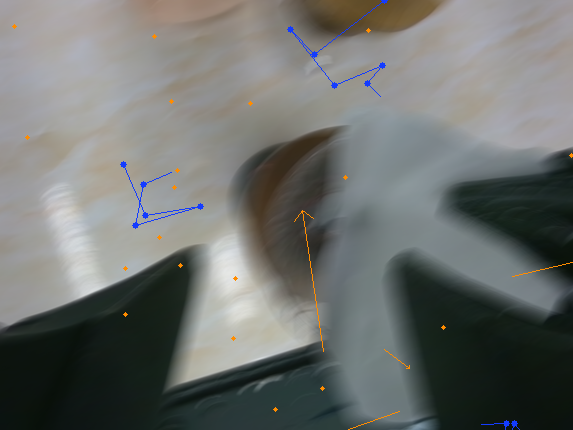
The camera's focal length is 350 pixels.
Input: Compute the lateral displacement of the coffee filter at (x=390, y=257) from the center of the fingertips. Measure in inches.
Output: right: 1.6
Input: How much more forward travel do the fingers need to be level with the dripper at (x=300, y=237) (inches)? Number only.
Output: 1.2
